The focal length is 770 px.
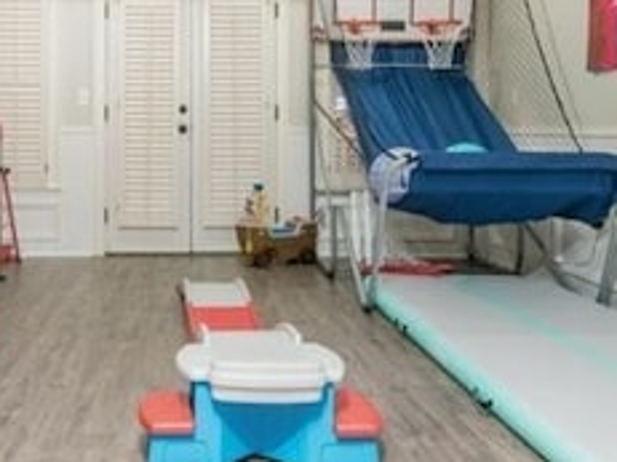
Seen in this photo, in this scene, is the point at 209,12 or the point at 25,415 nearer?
the point at 25,415

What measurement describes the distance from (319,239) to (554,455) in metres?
3.44

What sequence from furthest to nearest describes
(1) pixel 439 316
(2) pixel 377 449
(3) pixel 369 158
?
1. (3) pixel 369 158
2. (1) pixel 439 316
3. (2) pixel 377 449

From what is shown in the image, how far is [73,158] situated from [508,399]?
12.9 feet

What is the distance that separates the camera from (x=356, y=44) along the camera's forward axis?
533 centimetres

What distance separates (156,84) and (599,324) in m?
3.44

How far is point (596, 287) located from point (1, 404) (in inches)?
128

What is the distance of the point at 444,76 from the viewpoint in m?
5.43

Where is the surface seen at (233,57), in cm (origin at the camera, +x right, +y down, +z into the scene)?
(-59, -135, 577)

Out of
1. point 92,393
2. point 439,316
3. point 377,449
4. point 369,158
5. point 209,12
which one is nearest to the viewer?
point 377,449

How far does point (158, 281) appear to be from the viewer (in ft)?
16.3

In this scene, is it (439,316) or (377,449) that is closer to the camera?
(377,449)

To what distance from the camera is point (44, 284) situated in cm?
477

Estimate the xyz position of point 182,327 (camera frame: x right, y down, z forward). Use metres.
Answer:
(-0.65, 0.47, 3.90)

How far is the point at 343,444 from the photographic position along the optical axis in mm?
2363

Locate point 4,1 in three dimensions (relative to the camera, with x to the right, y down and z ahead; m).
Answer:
(-2.32, -1.74, 5.37)

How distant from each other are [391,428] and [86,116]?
3.82 m

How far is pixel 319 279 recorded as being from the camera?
17.2 feet

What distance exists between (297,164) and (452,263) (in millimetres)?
1345

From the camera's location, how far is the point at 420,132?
16.6 feet

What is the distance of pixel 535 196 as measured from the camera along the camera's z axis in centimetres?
388

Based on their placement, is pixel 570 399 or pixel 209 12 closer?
pixel 570 399

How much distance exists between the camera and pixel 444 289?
14.5ft
